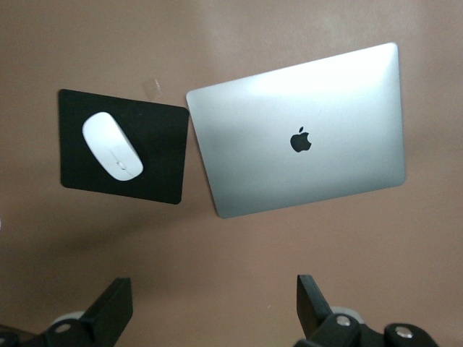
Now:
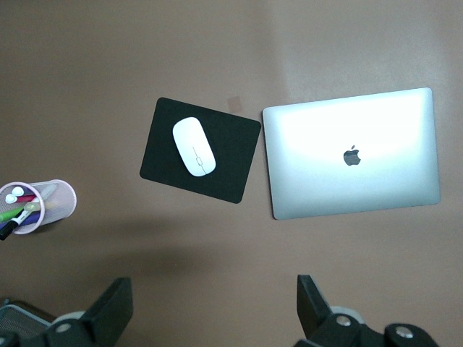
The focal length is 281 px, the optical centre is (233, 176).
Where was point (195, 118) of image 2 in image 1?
[107, 113]
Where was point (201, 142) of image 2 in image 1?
[118, 143]
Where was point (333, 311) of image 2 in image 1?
on the gripper
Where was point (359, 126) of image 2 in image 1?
[308, 102]
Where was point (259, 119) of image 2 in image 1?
[185, 105]
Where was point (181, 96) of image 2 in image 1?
[84, 85]
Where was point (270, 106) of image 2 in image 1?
[195, 88]
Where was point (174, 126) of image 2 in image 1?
[84, 125]
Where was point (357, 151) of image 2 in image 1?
[306, 134]
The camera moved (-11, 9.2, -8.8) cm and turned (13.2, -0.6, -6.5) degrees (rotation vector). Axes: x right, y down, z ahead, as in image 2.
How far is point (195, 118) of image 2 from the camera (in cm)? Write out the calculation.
Match in image 1: (107, 113)
Lens distortion: small
With the camera's turn undone = (107, 113) rotated by (-13.2, 0.6, 6.5) degrees = (118, 166)
Parallax in x = 118 - 195 = -77 px
Pixels from centre = 118 - 233 = -115 px
Depth = (focal length · move right - pixels from centre · move ahead) / parallax = (281 · (-11) - (-115) · (-8.8)) / (-77) = (-3091 - 1012) / (-77) = -4103 / (-77) = 53.3 cm
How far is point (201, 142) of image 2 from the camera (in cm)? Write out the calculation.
Match in image 1: (118, 143)
Lens distortion: small
With the camera's turn undone = (118, 143) rotated by (-13.2, 0.6, 6.5) degrees = (123, 195)
Parallax in x = 123 - 201 = -78 px
Pixels from centre = 123 - 233 = -110 px
Depth = (focal length · move right - pixels from centre · move ahead) / parallax = (281 · (-11) - (-110) · (-8.8)) / (-78) = (-3091 - 968) / (-78) = -4059 / (-78) = 52.0 cm
